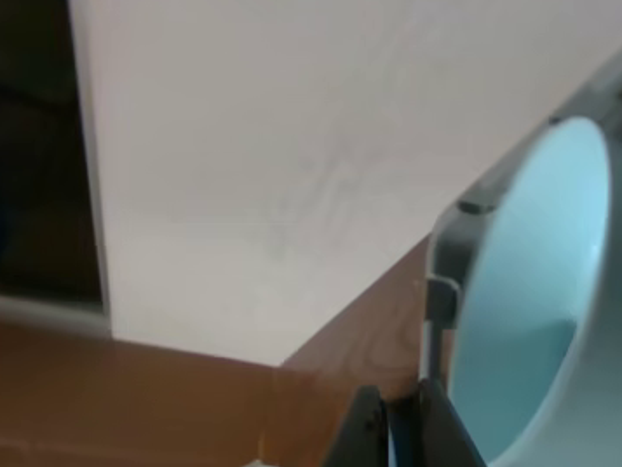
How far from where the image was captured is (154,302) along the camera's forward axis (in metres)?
1.005

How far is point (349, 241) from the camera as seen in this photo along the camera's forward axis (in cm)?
68.2

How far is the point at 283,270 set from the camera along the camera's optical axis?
31.19 inches

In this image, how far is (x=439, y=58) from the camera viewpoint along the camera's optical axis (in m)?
0.394

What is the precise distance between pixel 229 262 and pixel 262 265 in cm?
4.5

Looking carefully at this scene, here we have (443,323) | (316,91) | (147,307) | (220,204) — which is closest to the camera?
(443,323)

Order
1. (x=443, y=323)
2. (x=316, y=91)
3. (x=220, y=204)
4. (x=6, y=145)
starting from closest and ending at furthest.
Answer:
(x=443, y=323) → (x=316, y=91) → (x=220, y=204) → (x=6, y=145)

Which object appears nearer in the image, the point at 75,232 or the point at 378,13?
the point at 378,13

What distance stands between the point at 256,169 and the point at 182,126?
8.3 centimetres

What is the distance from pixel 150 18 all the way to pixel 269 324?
68.3 cm

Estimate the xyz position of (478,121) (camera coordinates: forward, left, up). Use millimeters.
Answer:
(449, -137, 93)

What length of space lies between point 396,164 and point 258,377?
881mm

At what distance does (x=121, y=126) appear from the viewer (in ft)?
1.799

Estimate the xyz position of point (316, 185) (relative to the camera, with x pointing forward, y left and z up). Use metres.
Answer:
(0.580, -0.007, 0.049)

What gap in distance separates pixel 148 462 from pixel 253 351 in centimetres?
28.8

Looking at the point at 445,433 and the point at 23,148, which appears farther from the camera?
the point at 23,148

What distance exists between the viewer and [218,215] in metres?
0.676

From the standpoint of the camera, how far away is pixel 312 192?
0.595 m

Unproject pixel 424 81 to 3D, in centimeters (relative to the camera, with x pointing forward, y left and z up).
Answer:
(41.9, -8.6, 11.6)

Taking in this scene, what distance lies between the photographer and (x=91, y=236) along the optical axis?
1.340 metres

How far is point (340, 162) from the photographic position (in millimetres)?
536

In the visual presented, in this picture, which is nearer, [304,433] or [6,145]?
[304,433]

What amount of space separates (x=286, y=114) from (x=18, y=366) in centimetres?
96.7
